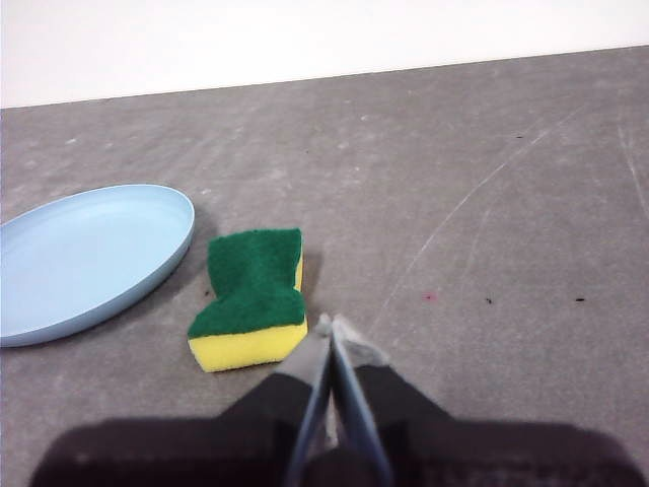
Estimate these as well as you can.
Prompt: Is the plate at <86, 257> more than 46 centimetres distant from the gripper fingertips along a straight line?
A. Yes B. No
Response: B. No

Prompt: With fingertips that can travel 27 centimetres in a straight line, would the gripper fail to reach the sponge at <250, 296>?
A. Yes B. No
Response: B. No

